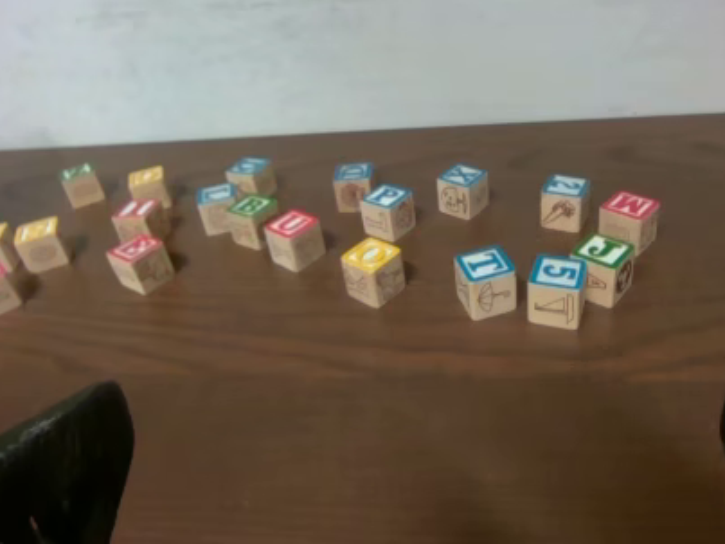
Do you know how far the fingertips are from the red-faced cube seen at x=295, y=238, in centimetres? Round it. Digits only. 33
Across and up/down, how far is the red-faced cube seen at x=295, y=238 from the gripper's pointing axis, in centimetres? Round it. left 9 and down 11
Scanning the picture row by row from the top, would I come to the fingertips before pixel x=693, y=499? yes
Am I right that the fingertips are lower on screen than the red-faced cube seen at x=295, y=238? yes
